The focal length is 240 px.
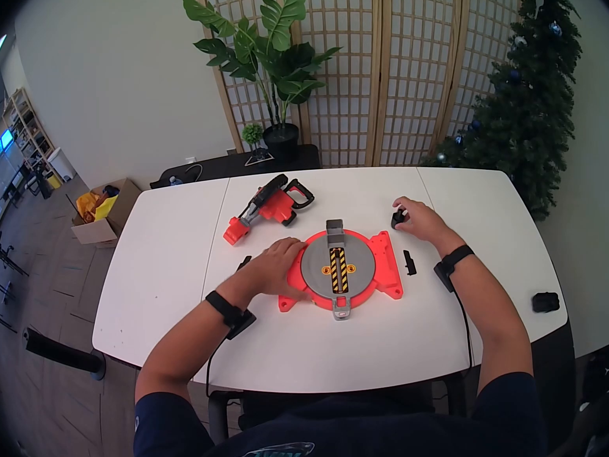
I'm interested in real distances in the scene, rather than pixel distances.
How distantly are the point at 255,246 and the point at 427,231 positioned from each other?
0.395m

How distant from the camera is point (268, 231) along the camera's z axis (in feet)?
1.962

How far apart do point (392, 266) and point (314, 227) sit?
0.704 feet

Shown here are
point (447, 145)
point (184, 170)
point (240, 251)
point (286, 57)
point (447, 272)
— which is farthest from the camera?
point (184, 170)

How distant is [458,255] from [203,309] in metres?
0.451

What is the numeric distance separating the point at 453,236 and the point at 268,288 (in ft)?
1.202

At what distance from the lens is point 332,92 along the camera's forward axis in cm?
105.9

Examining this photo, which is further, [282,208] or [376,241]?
[282,208]

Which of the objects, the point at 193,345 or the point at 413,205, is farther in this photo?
the point at 413,205

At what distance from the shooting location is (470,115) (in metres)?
1.038

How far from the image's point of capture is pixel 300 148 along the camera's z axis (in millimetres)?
1210

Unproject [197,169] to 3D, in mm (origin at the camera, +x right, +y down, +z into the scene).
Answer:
(-637, -347, 1294)

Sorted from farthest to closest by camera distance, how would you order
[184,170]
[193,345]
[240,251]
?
[184,170]
[240,251]
[193,345]

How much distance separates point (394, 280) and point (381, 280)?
29mm

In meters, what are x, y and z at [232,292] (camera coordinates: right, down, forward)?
(-0.120, 0.105, 0.379)

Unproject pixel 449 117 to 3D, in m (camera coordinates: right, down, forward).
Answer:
(0.826, -0.644, 1.099)

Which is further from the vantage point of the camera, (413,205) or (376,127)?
(376,127)

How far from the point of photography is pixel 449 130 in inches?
45.72

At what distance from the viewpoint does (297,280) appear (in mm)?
480

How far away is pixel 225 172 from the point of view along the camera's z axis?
122.5cm

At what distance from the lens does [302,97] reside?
1.051m

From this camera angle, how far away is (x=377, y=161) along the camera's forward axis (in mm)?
1377

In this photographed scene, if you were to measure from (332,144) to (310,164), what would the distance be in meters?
0.205
